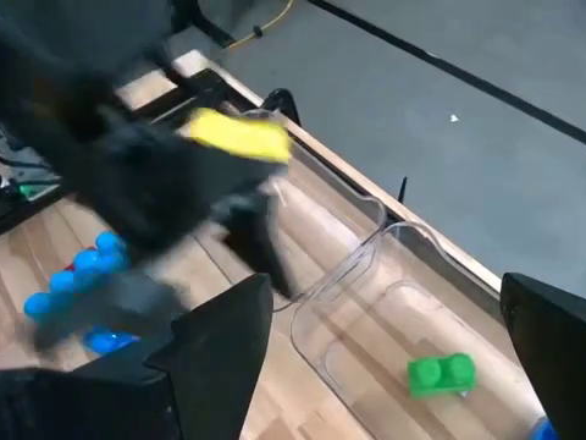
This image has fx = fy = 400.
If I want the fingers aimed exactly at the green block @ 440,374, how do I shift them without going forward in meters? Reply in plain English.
Go 0.072 metres right and 0.216 metres down.
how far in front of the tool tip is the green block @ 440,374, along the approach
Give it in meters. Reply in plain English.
0.210 metres.
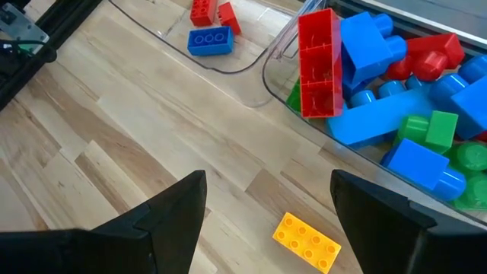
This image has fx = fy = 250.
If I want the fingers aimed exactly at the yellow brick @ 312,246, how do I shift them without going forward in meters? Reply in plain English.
Go 0.056 metres right and 0.140 metres down.
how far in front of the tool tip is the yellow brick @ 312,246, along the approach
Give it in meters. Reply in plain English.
0.105 metres.
